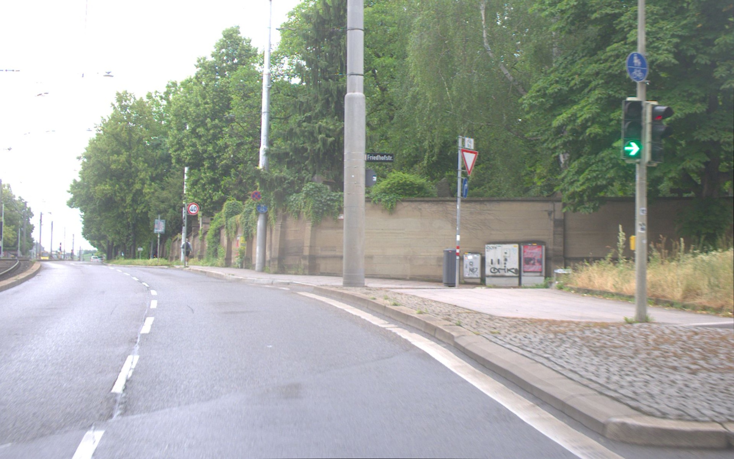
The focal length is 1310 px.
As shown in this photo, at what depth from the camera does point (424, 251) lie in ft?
149

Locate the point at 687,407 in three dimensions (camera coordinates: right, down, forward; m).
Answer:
(2.19, 1.23, 8.89)

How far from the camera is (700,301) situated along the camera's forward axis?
21212mm

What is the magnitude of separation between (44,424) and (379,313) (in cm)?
1026

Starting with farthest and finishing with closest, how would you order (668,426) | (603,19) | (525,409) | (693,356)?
(603,19), (693,356), (525,409), (668,426)

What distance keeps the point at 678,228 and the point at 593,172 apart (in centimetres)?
586

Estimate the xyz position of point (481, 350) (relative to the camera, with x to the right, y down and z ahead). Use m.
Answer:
(1.17, 1.25, 13.14)

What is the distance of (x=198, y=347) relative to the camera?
46.9 ft

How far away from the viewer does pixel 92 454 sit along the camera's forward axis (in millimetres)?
8083

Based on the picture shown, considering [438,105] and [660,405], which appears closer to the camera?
[660,405]

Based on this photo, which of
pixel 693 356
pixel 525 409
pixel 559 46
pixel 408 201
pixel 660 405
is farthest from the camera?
pixel 408 201

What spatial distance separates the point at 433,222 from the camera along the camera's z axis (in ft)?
149

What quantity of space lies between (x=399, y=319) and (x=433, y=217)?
27.6 meters

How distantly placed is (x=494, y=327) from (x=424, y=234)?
30.7m

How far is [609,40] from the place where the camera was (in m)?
40.5

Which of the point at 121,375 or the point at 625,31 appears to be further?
the point at 625,31

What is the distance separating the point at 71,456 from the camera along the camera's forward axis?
8.00 meters

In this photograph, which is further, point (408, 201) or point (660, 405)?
point (408, 201)

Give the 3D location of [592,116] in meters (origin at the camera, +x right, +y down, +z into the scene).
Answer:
(6.71, -3.16, 38.56)

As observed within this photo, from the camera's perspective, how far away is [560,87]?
1602 inches

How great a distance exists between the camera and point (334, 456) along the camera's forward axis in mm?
8178

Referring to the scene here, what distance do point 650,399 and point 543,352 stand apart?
3192 millimetres

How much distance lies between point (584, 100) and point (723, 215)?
5.45 metres
